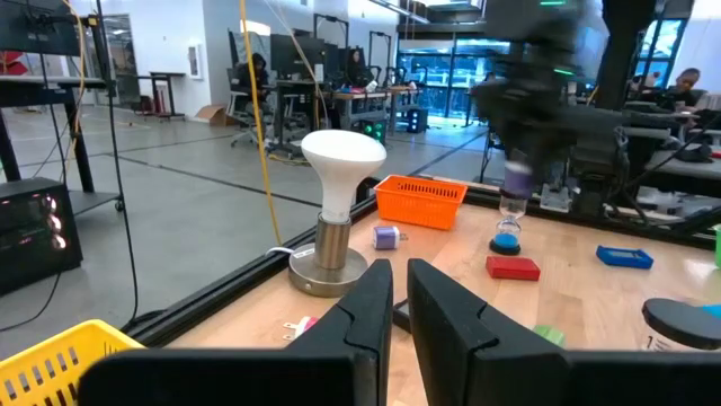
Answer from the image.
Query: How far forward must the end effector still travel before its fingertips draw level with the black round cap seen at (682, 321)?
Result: 10.3 cm forward.
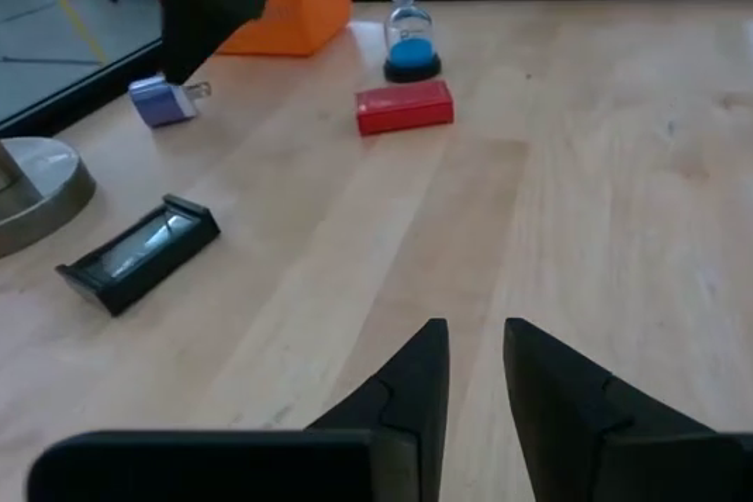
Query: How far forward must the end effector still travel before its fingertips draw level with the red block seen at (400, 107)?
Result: 20.3 cm forward.
